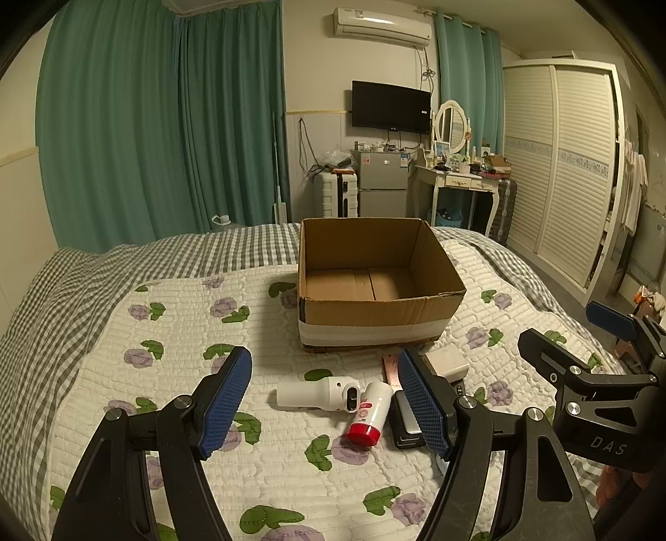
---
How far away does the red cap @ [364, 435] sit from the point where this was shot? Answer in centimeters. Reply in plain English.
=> The red cap @ [364, 435] lies at roughly 23.8 cm from the camera.
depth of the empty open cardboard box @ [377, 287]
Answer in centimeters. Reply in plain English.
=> The empty open cardboard box @ [377, 287] has a depth from the camera of 45.3 cm.
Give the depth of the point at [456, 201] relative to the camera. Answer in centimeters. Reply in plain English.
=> From the lens, the point at [456, 201] is about 219.5 cm away.
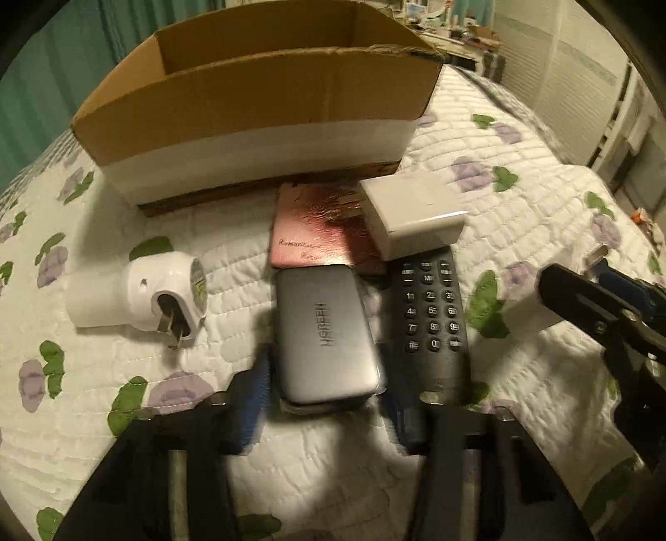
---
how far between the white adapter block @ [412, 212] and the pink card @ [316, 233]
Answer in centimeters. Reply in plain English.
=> The Euclidean distance from the white adapter block @ [412, 212] to the pink card @ [316, 233] measures 5.8 cm.
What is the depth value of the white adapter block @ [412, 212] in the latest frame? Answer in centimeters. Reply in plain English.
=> The estimated depth of the white adapter block @ [412, 212] in the latest frame from the camera is 12.7 cm.
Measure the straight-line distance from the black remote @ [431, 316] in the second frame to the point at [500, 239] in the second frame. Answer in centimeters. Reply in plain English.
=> distance from the black remote @ [431, 316] in the second frame to the point at [500, 239] in the second frame is roughly 8.9 cm
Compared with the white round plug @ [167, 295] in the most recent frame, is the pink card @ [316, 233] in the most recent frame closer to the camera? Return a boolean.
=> False
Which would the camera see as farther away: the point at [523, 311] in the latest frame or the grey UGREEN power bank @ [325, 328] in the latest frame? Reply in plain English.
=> Of the point at [523, 311] in the latest frame and the grey UGREEN power bank @ [325, 328] in the latest frame, the more remote from the camera is the point at [523, 311] in the latest frame.
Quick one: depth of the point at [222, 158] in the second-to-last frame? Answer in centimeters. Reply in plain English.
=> From where the picture was taken, the point at [222, 158] in the second-to-last frame is about 195.3 cm away.
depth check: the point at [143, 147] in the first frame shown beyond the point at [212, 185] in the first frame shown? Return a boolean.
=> False
